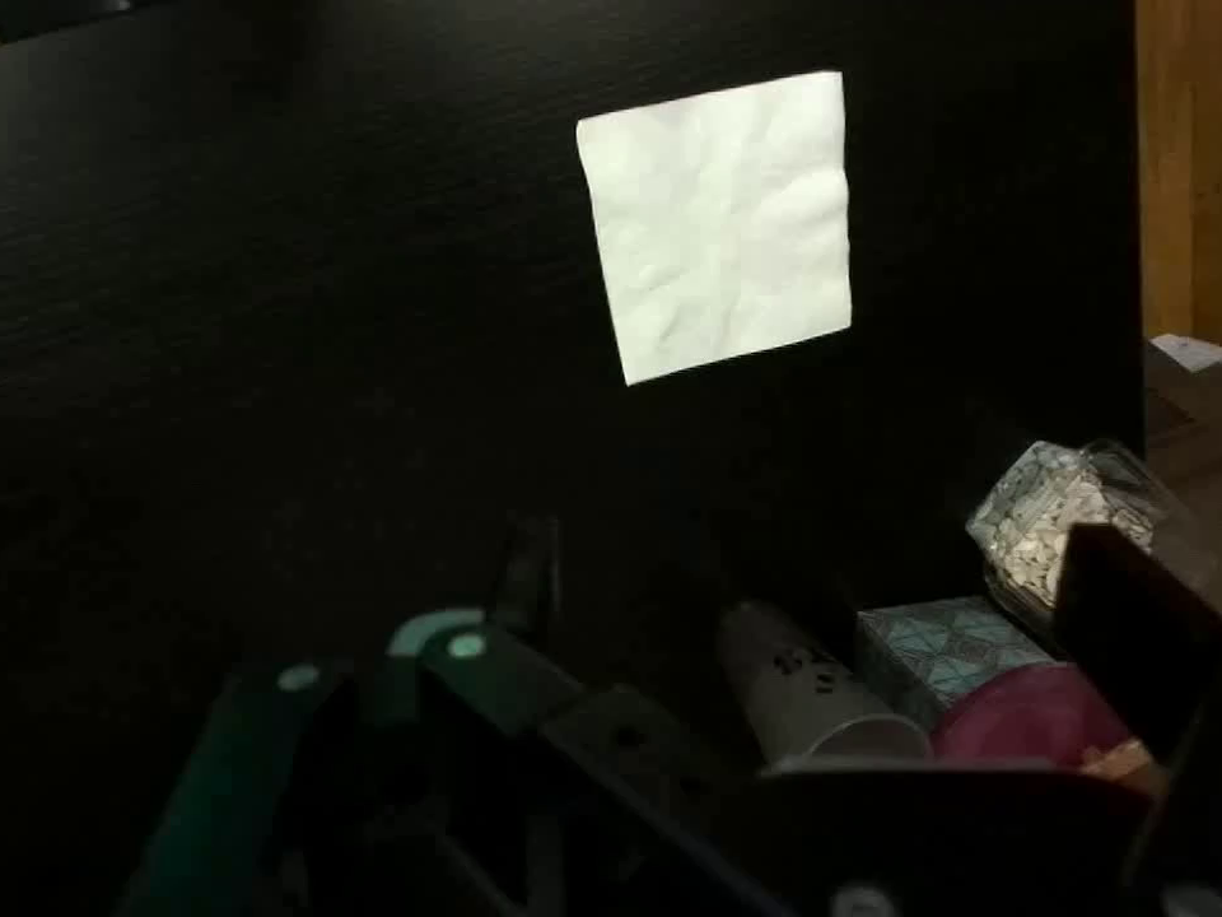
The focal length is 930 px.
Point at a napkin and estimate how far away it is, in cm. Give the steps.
Pixel: (717, 163)
Endpoints: (706, 93), (756, 350)
Apparent size = √((756 - 706)² + (350 - 93)²) = 262 px
Actual size ≈ 16.6 cm
Distance = focal length · actual size / apparent size = 930 · 16.6 / 262 = 58.9 cm
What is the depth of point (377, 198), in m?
0.537
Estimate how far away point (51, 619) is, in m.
0.576
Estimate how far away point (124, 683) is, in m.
0.601
